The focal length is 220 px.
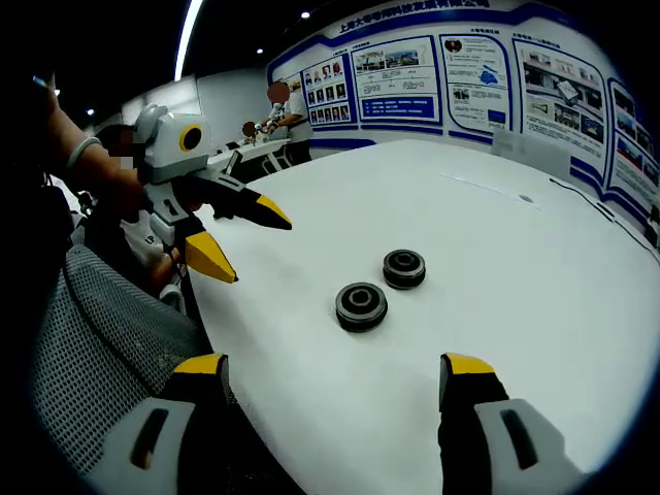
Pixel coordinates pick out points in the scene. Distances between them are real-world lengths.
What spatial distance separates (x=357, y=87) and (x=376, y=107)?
1.381 ft

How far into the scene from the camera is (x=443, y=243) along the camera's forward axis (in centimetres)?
25.6

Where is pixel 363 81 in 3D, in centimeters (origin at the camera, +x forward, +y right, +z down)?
(207.8, 36.6, -215.6)

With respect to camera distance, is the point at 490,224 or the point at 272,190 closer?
the point at 490,224

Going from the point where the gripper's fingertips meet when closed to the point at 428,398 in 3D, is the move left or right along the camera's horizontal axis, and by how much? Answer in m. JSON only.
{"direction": "right", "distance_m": 0.061}

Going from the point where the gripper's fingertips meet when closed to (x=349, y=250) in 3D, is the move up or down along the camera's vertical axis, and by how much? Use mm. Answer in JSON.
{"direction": "up", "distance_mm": 68}

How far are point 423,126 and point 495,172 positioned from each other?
1.872 meters

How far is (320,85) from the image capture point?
257.1 cm

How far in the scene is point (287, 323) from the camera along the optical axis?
18.9 cm

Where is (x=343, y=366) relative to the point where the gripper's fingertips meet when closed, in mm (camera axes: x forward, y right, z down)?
(23, 3, 21)

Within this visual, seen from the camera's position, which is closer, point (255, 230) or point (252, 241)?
point (252, 241)

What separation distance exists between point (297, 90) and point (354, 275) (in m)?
4.000

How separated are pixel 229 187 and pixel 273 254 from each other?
0.118m

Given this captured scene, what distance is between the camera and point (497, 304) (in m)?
0.166

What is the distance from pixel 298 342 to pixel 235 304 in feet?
0.292

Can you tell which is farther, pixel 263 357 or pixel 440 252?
pixel 440 252

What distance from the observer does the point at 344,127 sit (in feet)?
8.939

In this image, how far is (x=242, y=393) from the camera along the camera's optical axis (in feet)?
0.437

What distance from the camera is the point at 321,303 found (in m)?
0.204

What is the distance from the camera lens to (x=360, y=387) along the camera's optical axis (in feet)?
0.438

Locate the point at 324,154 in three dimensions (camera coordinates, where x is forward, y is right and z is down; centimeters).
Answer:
(333.9, -16.1, -166.8)

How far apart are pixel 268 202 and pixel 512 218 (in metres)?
0.391

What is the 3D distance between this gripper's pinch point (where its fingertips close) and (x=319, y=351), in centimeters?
4.3

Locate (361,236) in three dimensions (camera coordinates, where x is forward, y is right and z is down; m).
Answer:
(0.292, 0.037, -0.025)

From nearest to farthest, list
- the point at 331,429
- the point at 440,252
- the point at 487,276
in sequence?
the point at 331,429 → the point at 487,276 → the point at 440,252

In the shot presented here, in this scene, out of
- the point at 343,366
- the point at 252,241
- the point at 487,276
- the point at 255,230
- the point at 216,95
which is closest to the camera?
the point at 343,366

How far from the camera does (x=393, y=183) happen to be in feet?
1.501
